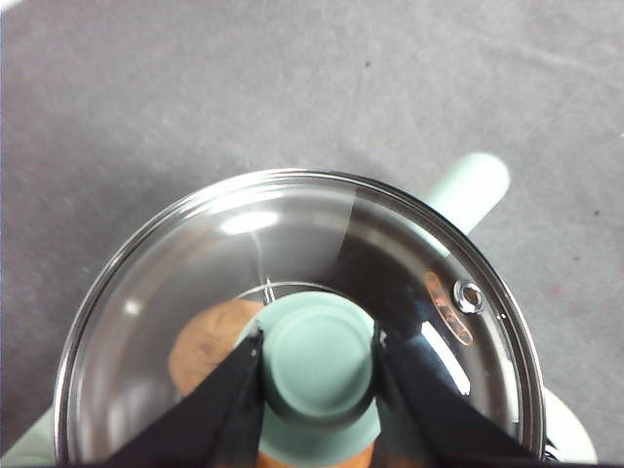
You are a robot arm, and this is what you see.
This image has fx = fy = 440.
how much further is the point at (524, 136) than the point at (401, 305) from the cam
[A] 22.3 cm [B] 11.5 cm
[A]
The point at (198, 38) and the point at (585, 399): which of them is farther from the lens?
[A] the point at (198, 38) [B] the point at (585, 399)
[A]
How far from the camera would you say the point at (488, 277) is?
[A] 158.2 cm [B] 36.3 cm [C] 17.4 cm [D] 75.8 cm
[C]
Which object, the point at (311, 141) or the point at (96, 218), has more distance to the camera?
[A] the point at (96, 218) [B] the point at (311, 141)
[B]
